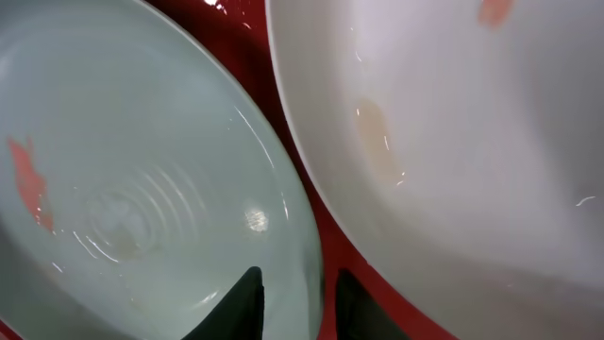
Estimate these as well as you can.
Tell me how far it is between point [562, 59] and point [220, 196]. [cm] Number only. 10.9
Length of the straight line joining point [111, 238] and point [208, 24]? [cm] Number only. 10.9
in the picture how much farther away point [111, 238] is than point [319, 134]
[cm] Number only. 6.0
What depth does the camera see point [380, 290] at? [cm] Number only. 11.4
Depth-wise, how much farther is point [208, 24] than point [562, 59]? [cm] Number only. 2.2
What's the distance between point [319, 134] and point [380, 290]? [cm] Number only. 6.8
